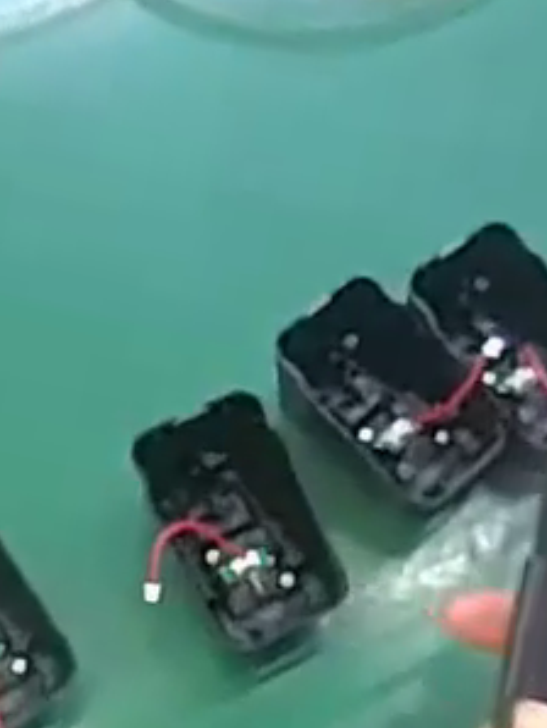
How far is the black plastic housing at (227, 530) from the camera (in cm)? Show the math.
Edges: (166, 421), (279, 661)
Actual size ≈ 7.9 cm
Apparent size = √((279 - 166)² + (661 - 421)²) = 265 px
Focal length ≈ 1450 px
Distance = focal length · actual size / apparent size = 1450 · 7.9 / 265 = 43.2 cm
